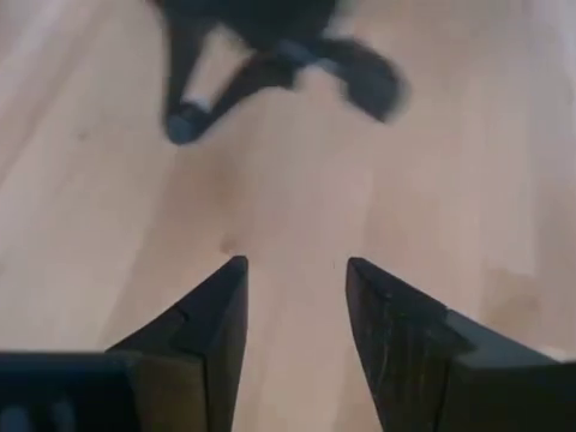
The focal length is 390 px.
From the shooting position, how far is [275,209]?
0.273m

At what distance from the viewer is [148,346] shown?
2.31 inches

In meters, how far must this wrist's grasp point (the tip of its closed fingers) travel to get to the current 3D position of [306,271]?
0.152

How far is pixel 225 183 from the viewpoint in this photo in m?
0.270

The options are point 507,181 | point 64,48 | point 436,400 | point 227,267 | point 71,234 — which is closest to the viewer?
point 436,400

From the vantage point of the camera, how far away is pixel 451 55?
0.396 m

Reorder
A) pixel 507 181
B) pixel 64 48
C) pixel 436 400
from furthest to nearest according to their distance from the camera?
pixel 507 181 > pixel 64 48 > pixel 436 400

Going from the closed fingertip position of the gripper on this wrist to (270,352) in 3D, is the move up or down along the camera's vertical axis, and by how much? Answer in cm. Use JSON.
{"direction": "down", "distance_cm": 6.3}

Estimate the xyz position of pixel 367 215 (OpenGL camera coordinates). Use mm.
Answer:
(58, 1, -292)

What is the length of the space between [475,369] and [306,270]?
0.678 feet

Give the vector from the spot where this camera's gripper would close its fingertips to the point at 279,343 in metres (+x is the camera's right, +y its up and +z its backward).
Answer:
(-0.008, -0.059, -0.127)

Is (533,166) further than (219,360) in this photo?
Yes

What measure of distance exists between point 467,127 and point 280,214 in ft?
0.664

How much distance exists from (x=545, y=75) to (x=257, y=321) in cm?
40.3

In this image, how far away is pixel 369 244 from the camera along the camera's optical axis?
0.928 feet

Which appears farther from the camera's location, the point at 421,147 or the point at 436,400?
the point at 421,147

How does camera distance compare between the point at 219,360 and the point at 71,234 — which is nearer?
the point at 219,360

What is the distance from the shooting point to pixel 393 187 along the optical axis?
309 millimetres

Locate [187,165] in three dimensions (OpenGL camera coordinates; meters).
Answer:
(-0.070, 0.036, -0.267)

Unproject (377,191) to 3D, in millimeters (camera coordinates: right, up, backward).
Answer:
(67, 19, -303)

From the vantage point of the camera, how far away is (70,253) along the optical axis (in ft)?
0.728

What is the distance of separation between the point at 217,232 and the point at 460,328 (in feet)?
0.655

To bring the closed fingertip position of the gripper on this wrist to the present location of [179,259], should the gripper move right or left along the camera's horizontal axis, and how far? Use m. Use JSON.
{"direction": "left", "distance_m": 0.070}

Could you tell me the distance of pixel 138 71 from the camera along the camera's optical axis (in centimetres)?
28.6

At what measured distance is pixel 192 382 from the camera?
52 millimetres

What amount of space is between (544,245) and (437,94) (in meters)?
0.157

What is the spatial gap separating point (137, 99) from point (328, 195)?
0.156 m
